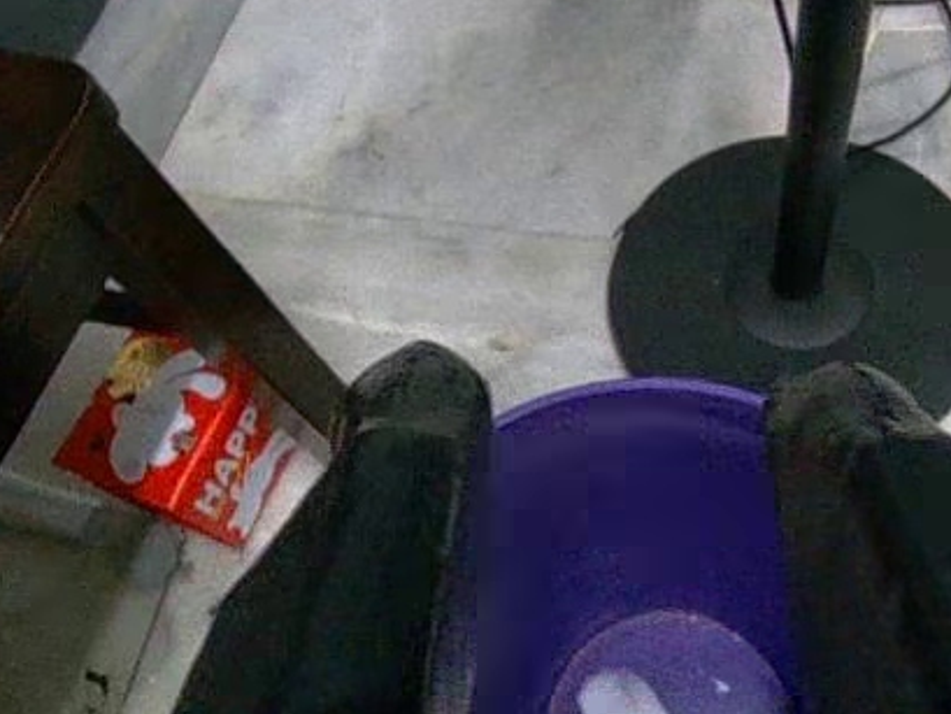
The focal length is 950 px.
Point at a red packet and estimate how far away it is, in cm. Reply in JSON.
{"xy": [175, 436], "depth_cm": 66.1}
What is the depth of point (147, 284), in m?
0.45
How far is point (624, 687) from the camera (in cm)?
64.5
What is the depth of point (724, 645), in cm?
64.7
